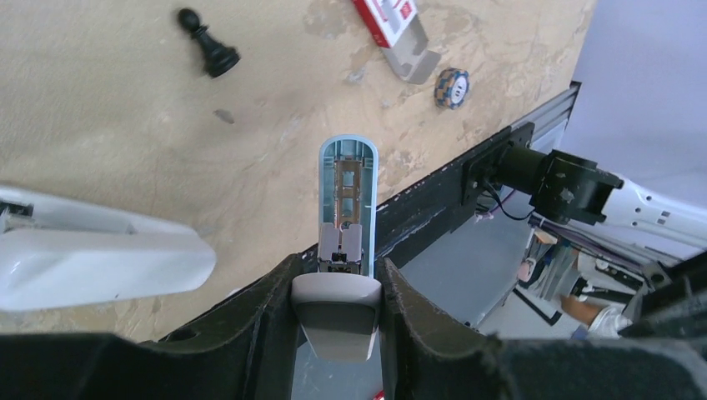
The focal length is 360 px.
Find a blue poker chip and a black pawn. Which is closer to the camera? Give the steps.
Blue poker chip: pixel (453, 85), depth ≈ 35.3 cm
Black pawn: pixel (222, 57), depth ≈ 18.6 cm
Depths: 18.6 < 35.3
Answer: black pawn
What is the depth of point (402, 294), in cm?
9.9
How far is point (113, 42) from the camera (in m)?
0.164
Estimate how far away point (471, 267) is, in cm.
67.0
